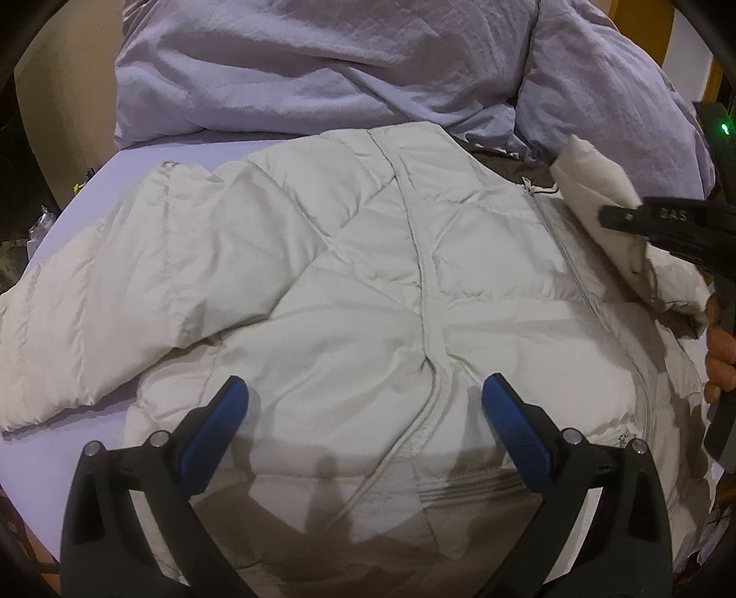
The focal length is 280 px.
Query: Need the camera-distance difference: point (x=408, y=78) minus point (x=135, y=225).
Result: The additional distance from the camera to point (x=408, y=78), beyond point (x=135, y=225), is 0.123 m.
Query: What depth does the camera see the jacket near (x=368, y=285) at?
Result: The depth of the jacket near (x=368, y=285) is 0.156 m.
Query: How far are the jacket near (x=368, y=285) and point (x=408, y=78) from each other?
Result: A string stretched from the jacket near (x=368, y=285) to point (x=408, y=78) would measure 0.282 m.
